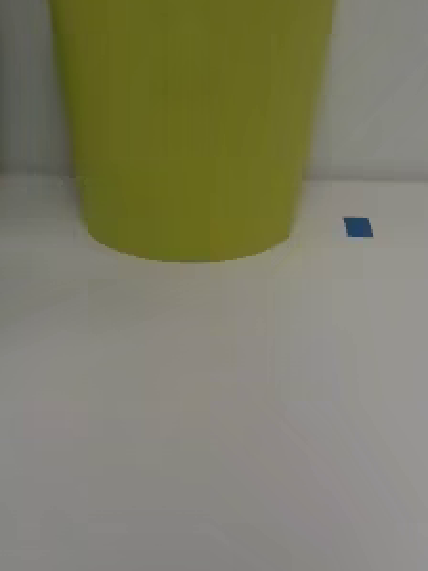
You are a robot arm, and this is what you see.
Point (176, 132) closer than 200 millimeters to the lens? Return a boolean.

false

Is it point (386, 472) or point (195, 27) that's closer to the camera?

point (386, 472)

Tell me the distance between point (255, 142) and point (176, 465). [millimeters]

238 millimeters

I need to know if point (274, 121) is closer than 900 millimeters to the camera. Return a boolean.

true

